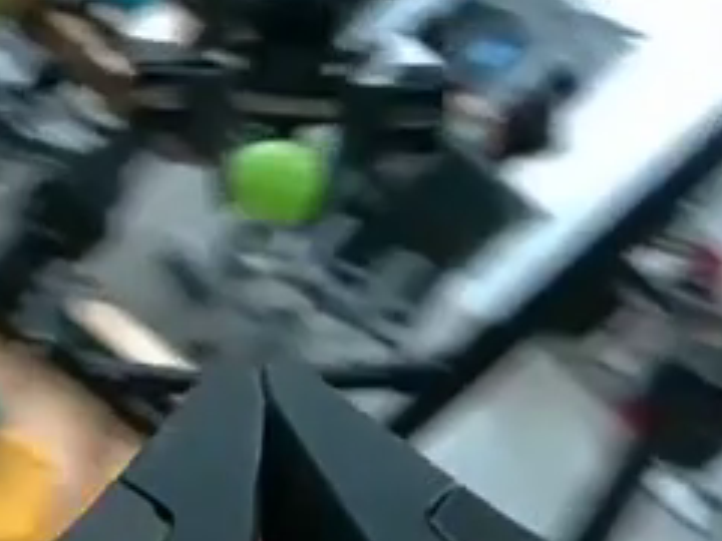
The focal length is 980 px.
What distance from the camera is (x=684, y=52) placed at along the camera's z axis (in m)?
4.39

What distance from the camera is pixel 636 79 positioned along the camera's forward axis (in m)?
4.47

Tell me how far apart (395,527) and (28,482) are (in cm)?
68.9

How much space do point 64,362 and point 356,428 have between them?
2.735 ft

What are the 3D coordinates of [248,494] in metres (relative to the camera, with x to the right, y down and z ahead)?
(-0.009, 0.017, 0.073)

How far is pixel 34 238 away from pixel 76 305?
0.10 metres

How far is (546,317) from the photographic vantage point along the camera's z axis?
2.847 ft

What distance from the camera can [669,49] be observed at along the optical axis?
438.8 centimetres

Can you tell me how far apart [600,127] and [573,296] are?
387.0cm

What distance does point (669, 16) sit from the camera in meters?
4.34

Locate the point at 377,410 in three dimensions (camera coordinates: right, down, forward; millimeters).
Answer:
(11, 128, 917)

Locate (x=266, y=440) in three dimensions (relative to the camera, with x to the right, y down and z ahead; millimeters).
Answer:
(-9, 15, 86)

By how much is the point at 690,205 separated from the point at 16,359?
579mm

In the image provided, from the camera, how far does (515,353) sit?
0.88 m

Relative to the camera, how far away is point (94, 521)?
6.6cm

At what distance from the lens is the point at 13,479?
690 mm

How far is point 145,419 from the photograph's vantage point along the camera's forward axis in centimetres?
89.8
